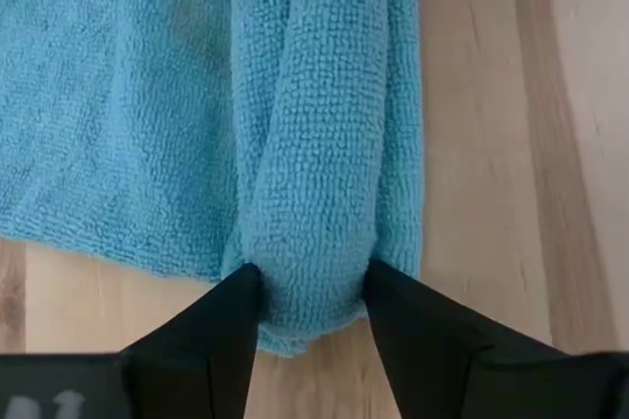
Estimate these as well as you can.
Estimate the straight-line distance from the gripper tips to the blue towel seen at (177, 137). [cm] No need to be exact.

6 cm

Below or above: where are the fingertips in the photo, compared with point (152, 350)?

above

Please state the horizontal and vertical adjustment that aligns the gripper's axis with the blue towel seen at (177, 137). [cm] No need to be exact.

left: 4 cm; up: 4 cm

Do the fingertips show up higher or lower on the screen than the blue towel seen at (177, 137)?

lower

